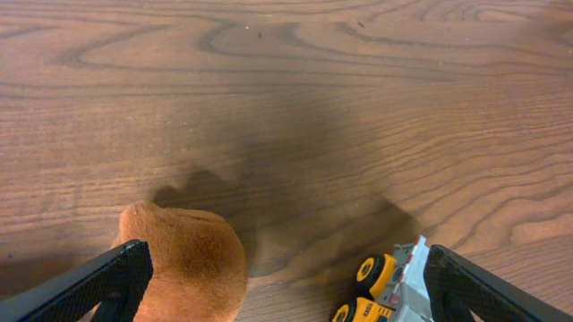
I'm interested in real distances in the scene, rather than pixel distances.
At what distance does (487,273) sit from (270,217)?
19.8 centimetres

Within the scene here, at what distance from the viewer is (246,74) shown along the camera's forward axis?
0.313 meters

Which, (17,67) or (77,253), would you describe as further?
(17,67)

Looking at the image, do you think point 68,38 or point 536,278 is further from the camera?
point 68,38

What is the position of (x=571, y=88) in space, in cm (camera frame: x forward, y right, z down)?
(37.6, 37.5, -9.2)

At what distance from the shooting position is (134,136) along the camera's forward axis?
0.886 feet

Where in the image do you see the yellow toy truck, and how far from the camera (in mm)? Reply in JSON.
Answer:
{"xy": [394, 286], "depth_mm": 194}

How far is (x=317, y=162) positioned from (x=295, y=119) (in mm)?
51

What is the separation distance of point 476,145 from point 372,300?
218 mm

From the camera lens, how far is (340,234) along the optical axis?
26.3 cm

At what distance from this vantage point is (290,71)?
1.060ft

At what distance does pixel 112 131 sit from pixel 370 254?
26.2 cm

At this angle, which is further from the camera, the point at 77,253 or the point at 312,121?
the point at 312,121

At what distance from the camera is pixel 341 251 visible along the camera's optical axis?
0.258m

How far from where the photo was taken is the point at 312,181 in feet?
0.914

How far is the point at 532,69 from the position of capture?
0.380 meters

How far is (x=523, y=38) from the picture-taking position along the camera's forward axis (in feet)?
1.310

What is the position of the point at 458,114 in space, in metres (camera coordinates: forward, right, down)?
(0.334, 0.202, -0.052)
